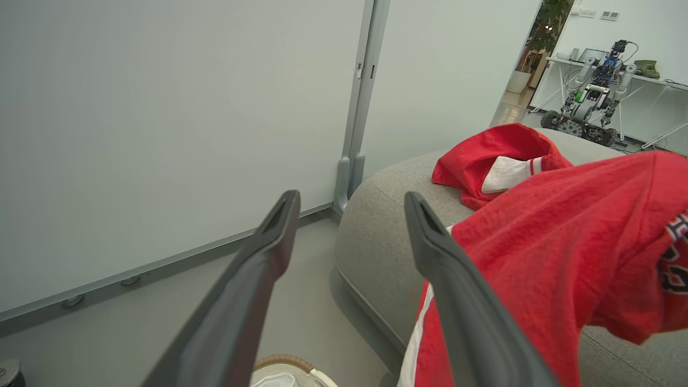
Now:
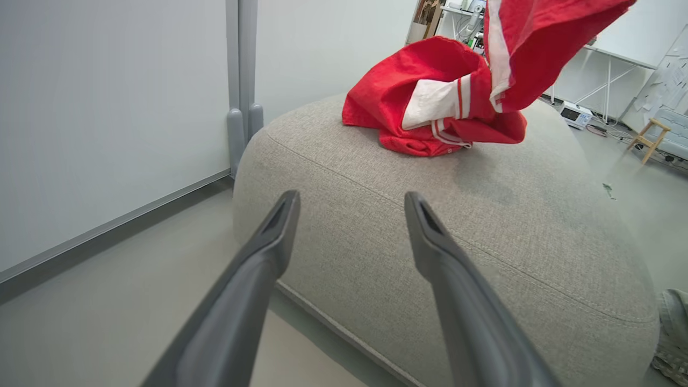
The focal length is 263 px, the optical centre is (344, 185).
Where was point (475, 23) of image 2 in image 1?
[586, 75]
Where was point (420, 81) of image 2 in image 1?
[499, 158]
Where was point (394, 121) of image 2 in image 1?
[474, 186]
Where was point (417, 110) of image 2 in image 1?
[495, 180]
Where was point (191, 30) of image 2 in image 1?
[326, 102]
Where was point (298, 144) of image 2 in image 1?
[396, 194]
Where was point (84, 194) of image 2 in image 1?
[240, 208]
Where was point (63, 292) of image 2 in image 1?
[211, 273]
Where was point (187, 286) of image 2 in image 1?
[292, 289]
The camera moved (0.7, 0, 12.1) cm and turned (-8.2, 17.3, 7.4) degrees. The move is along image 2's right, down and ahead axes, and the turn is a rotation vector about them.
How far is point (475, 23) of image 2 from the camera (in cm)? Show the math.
In image 1: (586, 75)
Lens distortion: too large to triangulate
Depth by eye ≈ 263.2 cm
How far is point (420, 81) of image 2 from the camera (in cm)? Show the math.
In image 1: (499, 158)
Lens distortion: small
Without the rotation = (499, 158) rotated by (8.2, -17.3, -7.4) degrees = (402, 111)
Disparity in y = 111 − 81 = 30 px
Pixels from centre = 111 − 185 = -74 px
Depth = (focal length × move down − pixels from centre × move ahead) ÷ disparity = (263 × 0 − (-74) × 12.1) ÷ 30 = (0 − (-895.4)) ÷ 30 = 895.4 ÷ 30 = 29.8 cm
